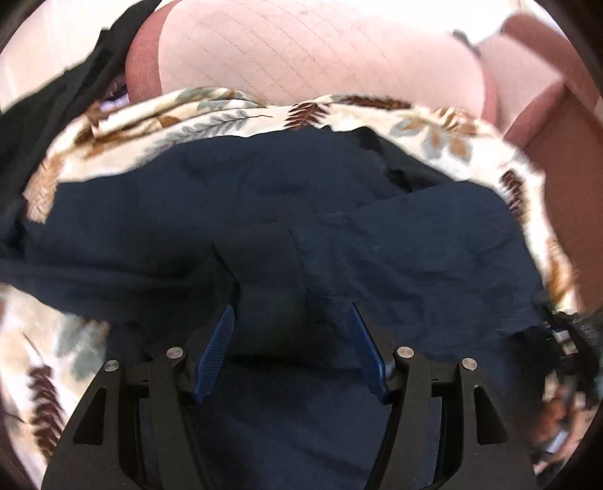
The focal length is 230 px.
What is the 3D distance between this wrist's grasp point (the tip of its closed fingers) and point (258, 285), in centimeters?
2.9

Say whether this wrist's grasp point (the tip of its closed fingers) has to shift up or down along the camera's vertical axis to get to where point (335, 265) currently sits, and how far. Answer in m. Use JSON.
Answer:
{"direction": "up", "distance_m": 0.023}

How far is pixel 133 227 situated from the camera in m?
0.153

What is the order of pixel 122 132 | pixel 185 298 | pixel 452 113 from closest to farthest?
pixel 185 298, pixel 122 132, pixel 452 113

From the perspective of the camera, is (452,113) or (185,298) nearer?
(185,298)

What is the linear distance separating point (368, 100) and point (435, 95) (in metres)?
0.141

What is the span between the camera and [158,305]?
14.0 centimetres

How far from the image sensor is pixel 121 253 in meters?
0.137

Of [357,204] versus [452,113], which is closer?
[357,204]

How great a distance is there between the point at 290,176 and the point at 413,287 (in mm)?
138

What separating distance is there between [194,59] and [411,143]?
1.173 ft

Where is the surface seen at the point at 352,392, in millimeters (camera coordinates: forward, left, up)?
(123, -38, -90)

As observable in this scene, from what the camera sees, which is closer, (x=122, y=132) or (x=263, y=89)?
(x=122, y=132)

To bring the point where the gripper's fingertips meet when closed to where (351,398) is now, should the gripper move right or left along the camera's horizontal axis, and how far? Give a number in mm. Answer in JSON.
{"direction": "right", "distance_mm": 37}

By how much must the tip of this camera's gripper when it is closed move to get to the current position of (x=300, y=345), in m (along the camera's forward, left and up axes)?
(0.003, -0.005, -0.024)

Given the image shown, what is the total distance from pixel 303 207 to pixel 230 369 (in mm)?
132

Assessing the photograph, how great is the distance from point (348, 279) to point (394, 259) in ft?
0.158

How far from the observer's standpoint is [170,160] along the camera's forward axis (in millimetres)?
189

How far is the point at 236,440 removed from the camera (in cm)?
10.4

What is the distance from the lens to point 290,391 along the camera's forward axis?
0.400 ft

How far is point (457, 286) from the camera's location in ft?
0.557

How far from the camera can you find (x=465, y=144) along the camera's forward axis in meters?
0.288

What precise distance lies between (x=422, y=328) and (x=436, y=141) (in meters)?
0.302

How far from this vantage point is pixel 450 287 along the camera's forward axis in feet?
0.561

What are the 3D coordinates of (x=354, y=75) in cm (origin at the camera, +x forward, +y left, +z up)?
(28.2, -9.7, 27.1)

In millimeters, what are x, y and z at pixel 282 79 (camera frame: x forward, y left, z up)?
(289, 14, 259)

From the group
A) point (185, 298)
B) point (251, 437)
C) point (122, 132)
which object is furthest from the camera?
point (122, 132)
